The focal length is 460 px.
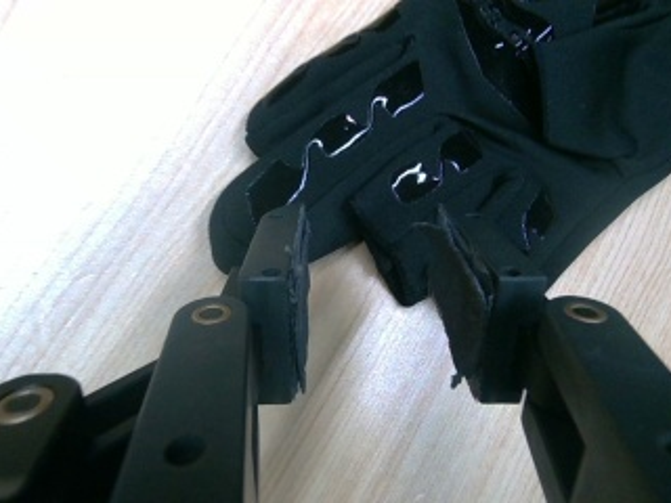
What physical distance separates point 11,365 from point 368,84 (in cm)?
11.9

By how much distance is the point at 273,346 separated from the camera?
81 millimetres

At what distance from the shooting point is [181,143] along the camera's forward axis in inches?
5.12

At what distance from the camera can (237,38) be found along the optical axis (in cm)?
13.9

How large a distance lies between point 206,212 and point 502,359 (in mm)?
87

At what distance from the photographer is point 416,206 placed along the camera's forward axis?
4.96 inches

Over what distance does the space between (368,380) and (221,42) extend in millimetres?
110

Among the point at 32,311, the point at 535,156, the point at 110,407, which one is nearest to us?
the point at 110,407

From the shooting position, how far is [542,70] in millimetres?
135

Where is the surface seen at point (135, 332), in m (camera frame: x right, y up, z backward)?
(-0.053, -0.021, -0.119)

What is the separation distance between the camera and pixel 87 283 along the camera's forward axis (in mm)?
119

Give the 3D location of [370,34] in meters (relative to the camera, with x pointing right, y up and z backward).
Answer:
(0.010, 0.065, -0.135)

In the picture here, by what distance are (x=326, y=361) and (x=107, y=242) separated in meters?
0.068

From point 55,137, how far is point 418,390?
124mm

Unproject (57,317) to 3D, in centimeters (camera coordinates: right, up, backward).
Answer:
(-7.1, -1.7, -11.6)

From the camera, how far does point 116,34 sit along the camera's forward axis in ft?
0.432

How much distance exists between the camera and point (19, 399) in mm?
59

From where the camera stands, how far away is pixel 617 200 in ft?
0.476

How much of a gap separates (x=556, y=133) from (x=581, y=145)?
1.1 cm

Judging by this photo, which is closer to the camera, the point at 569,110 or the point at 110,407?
the point at 110,407

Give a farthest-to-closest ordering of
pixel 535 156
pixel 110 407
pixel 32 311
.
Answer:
pixel 535 156
pixel 32 311
pixel 110 407

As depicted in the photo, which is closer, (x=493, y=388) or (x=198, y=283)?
(x=493, y=388)

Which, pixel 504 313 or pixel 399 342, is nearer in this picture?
pixel 504 313
